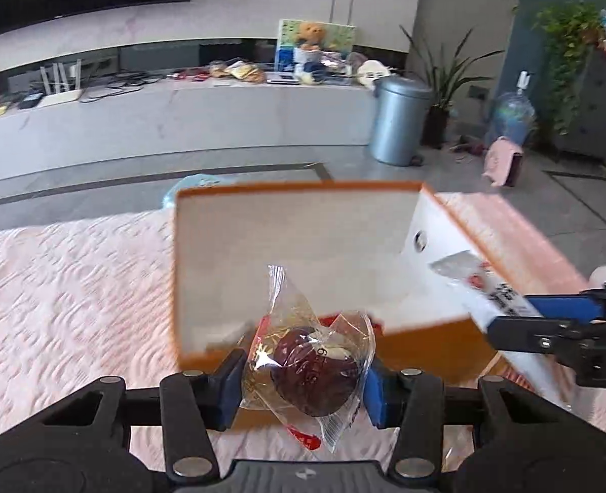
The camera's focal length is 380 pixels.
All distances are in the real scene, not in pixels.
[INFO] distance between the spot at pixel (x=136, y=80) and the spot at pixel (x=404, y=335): 5.7 feet.
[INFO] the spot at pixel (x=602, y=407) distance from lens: 1.1 feet.
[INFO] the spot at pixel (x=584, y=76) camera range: 6.1 feet.
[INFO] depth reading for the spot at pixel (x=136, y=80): 4.9 feet.
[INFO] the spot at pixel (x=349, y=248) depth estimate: 1.6 feet.
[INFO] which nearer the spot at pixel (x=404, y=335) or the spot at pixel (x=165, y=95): The spot at pixel (x=404, y=335).
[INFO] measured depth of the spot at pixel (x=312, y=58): 5.3 feet.
